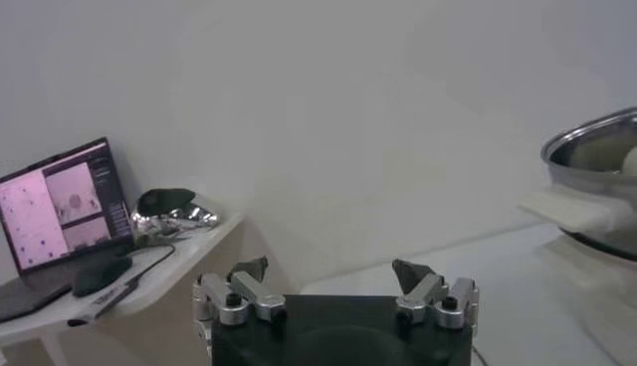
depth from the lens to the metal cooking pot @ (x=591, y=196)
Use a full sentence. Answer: The distance between the lens and the metal cooking pot @ (x=591, y=196) is 273 millimeters.
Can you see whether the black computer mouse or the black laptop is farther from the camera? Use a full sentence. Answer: Checking the black computer mouse against the black laptop, the farther from the camera turns out to be the black laptop.
